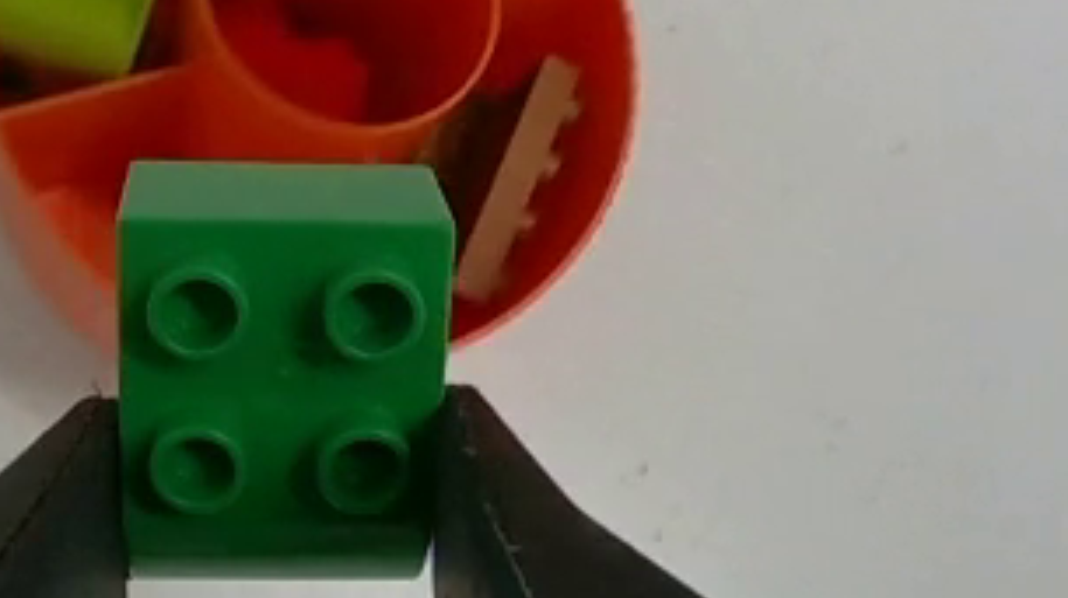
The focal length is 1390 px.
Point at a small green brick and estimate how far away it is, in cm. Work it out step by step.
Position in the image: (281, 330)
Edge pixels: (281, 576), (288, 167)
Span in the image = sqrt((288 - 281)**2 + (576 - 167)**2) = 409 px
Real span ~ 4.2 cm
Distance = focal length * real span / span in the image = 1390 * 4.2 / 409 = 14.3 cm
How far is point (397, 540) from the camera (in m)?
0.140
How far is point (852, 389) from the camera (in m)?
0.420
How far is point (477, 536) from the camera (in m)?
0.105
